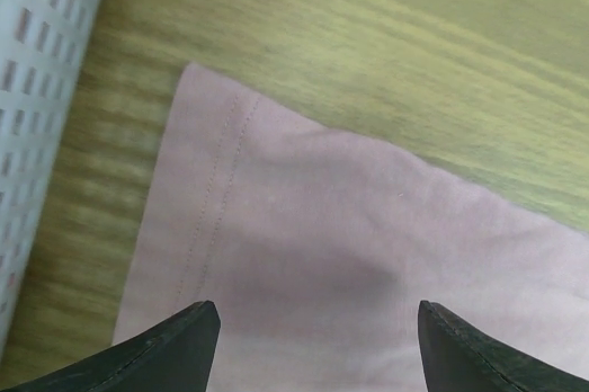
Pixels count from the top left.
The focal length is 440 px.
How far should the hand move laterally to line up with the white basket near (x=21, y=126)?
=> Left 8.0 centimeters.
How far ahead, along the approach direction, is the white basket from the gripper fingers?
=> 2.3 centimeters.
